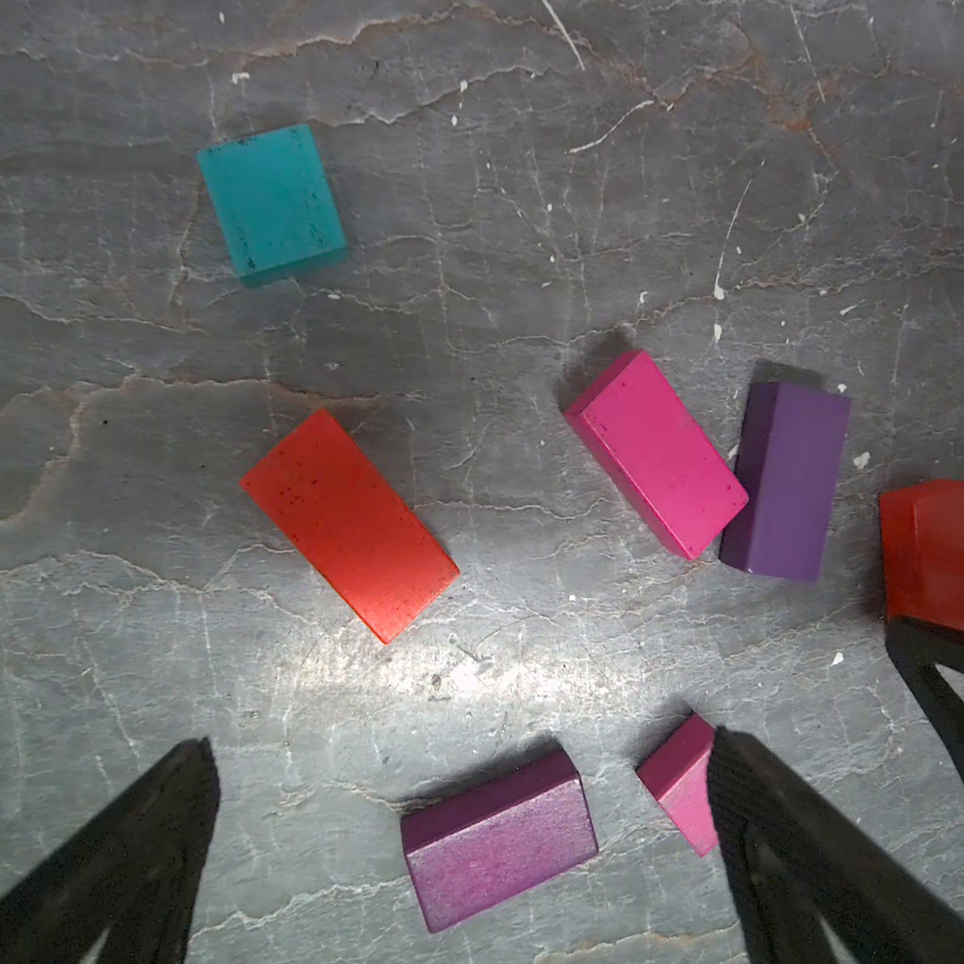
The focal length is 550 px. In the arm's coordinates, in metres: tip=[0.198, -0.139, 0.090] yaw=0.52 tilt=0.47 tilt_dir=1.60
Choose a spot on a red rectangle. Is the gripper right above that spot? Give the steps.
Red rectangle: at (317, 485)
Spot straight below the gripper: (412, 638)
Offset right in the picture ~ -0.026 m
Offset up in the picture ~ 0.043 m
Picture right, in the arm's axes = (cos(yaw), sin(yaw)) = (cos(0.52), sin(0.52)) = (0.868, 0.497)
Picture up, in the arm's axes = (-sin(yaw), cos(yaw)) = (-0.497, 0.868)
Move = offset right * picture right + offset up * picture up = -0.026 * (0.868, 0.497) + 0.043 * (-0.497, 0.868) = (-0.044, 0.024) m
Target = tip + move = (0.198, -0.139) + (-0.044, 0.024) = (0.154, -0.115) m
Distance to move = sqrt((-0.044)**2 + 0.024**2) = 0.050 m
Lined up (within 0.02 m)? 0.050 >= 0.02, so no
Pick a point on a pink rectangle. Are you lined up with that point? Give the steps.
Pink rectangle: at (637, 428)
Spot straight below the gripper: (412, 638)
Offset right in the picture ~ 0.070 m
Offset up in the picture ~ 0.057 m
Picture right, in the arm's axes = (cos(yaw), sin(yaw)) = (cos(0.52), sin(0.52)) = (0.868, 0.497)
Picture up, in the arm's axes = (-sin(yaw), cos(yaw)) = (-0.497, 0.868)
Move = offset right * picture right + offset up * picture up = 0.070 * (0.868, 0.497) + 0.057 * (-0.497, 0.868) = (0.032, 0.084) m
Target = tip + move = (0.198, -0.139) + (0.032, 0.084) = (0.230, -0.055) m
Distance to move = sqrt(0.032**2 + 0.084**2) = 0.090 m
Lined up (within 0.02 m)? 0.090 >= 0.02, so no
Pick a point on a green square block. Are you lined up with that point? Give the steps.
Green square block: at (268, 188)
Spot straight below the gripper: (412, 638)
Offset right in the picture ~ -0.037 m
Offset up in the picture ~ 0.115 m
Picture right, in the arm's axes = (cos(yaw), sin(yaw)) = (cos(0.52), sin(0.52)) = (0.868, 0.497)
Picture up, in the arm's axes = (-sin(yaw), cos(yaw)) = (-0.497, 0.868)
Move = offset right * picture right + offset up * picture up = -0.037 * (0.868, 0.497) + 0.115 * (-0.497, 0.868) = (-0.089, 0.081) m
Target = tip + move = (0.198, -0.139) + (-0.089, 0.081) = (0.109, -0.058) m
Distance to move = sqrt((-0.089)**2 + 0.081**2) = 0.120 m
Lined up (within 0.02 m)? 0.120 >= 0.02, so no
